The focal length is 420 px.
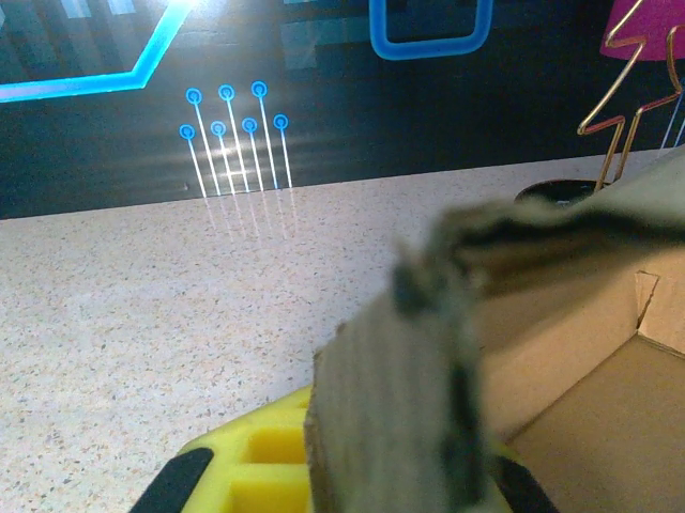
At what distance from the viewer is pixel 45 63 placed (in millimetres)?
431

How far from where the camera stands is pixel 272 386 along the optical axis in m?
0.294

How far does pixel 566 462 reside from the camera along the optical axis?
23.1 cm

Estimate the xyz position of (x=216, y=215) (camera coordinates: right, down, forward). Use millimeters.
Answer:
(-149, -48, 493)

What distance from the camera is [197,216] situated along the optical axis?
1.628ft

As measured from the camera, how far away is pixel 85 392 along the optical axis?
29.9 cm

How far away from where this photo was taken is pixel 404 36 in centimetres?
45.1

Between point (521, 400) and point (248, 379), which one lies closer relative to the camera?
point (521, 400)

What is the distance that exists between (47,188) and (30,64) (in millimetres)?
144

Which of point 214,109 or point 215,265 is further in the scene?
point 214,109

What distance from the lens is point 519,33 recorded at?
0.461 meters

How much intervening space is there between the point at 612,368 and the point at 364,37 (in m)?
0.389

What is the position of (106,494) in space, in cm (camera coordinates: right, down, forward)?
(-13.8, 13.9, 24.0)

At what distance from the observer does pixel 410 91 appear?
1.593 feet

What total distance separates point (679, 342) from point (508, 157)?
32.8 cm

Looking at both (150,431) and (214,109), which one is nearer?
(150,431)

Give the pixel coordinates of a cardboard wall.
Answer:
(395,426)

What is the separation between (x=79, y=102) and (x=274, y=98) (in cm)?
21.4
